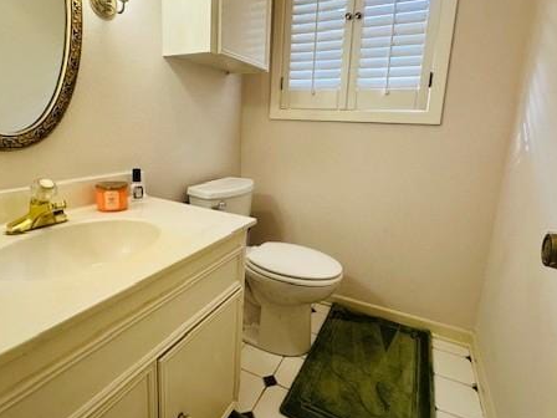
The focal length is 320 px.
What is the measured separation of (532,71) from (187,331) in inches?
58.2

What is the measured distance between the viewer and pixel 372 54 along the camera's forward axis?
1.57 meters

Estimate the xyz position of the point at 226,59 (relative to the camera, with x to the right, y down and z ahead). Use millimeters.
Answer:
(-221, -638, 1298)

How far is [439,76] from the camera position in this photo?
1.48 m

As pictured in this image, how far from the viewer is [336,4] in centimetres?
157

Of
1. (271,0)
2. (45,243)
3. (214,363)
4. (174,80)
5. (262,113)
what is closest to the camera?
(45,243)

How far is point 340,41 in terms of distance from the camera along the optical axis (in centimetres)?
161

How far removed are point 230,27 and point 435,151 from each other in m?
1.09

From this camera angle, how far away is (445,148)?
5.11ft

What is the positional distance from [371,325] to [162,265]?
143 centimetres

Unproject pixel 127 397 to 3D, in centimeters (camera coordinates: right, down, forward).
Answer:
(-31, 38, 66)

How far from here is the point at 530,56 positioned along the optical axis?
4.22 ft

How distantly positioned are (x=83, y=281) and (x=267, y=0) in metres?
1.47

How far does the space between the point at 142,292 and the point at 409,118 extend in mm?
1423

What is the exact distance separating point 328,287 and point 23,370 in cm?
108

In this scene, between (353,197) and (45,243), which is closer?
(45,243)

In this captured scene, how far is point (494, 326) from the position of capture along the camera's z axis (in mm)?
1388

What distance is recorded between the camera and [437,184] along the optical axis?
161 centimetres

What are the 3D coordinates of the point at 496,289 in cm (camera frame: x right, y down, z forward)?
(86, 31, 139)

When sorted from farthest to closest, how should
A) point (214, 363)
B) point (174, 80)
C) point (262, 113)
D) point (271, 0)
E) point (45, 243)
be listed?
point (262, 113)
point (271, 0)
point (174, 80)
point (214, 363)
point (45, 243)

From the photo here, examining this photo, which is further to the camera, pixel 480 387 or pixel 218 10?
pixel 480 387

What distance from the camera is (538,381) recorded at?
0.93m

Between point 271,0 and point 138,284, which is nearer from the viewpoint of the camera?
point 138,284
